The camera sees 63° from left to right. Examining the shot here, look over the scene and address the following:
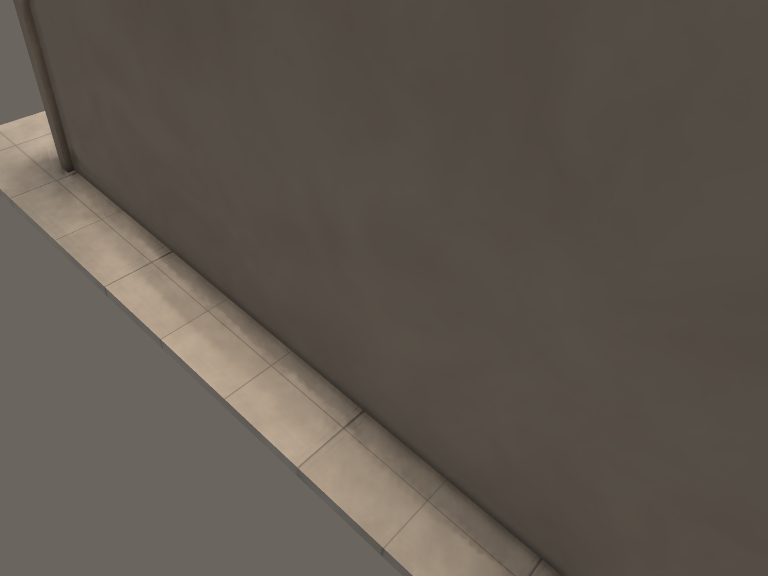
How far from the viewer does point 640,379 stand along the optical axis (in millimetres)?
1190

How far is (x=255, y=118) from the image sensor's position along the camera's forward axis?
1.612 meters

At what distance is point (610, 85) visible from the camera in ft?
3.141

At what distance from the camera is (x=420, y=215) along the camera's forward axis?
1.376 meters

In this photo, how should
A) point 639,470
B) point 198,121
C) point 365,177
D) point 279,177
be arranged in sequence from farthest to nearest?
1. point 198,121
2. point 279,177
3. point 365,177
4. point 639,470

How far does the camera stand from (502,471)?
5.362 feet

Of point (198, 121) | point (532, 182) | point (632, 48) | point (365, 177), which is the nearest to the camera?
point (632, 48)

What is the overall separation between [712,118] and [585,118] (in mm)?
190

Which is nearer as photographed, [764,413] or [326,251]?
[764,413]

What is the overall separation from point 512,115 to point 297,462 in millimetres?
1187

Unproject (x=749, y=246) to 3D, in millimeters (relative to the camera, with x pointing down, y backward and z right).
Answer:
(-62, -935, 543)

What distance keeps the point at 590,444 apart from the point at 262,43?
1163 millimetres

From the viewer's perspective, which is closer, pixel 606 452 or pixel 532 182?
pixel 532 182

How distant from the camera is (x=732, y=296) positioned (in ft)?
3.246

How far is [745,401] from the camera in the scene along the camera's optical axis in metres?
1.063

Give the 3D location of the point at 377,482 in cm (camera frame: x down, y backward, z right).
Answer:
(56.0, -181.2, -1.9)

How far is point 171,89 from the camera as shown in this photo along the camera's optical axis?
1.819 m

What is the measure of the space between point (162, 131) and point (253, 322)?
68.9cm

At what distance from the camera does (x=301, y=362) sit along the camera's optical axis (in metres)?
2.084

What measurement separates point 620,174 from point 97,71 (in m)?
1.780

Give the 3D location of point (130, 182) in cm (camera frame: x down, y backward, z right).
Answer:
(-39.1, -233.2, -93.9)

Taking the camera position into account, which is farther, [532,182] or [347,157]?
[347,157]

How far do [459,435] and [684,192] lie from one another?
0.941 meters
